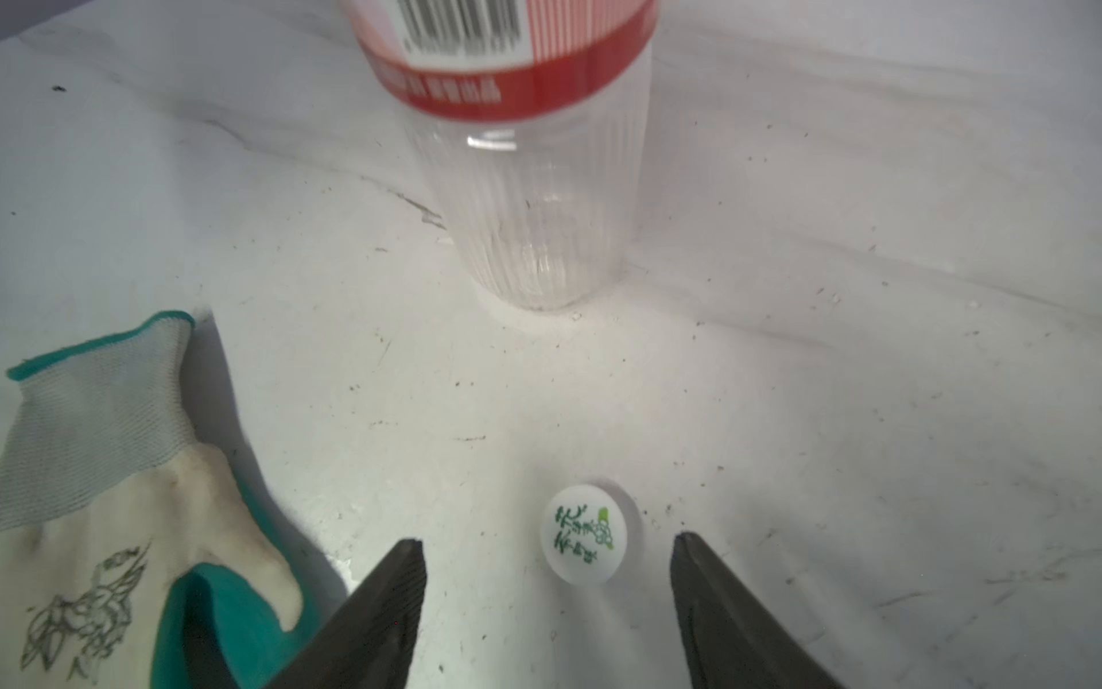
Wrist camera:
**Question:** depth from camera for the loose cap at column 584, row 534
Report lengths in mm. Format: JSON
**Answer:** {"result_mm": 131}

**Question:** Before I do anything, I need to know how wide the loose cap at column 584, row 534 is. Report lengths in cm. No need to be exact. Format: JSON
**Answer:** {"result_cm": 3}

